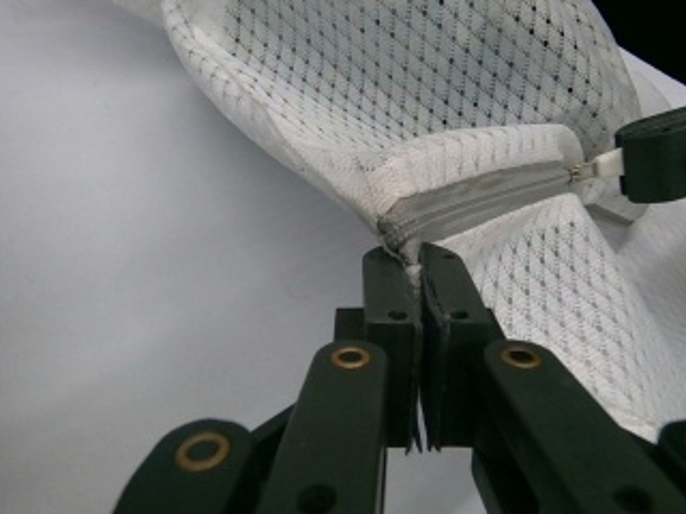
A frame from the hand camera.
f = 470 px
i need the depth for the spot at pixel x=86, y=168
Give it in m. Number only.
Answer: 0.188
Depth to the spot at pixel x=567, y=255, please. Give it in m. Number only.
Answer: 0.135
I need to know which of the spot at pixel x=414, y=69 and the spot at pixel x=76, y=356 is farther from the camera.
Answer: spot at pixel x=414, y=69
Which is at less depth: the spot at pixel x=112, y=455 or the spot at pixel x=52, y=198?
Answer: spot at pixel x=112, y=455
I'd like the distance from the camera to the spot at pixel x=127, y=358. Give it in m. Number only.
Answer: 0.144
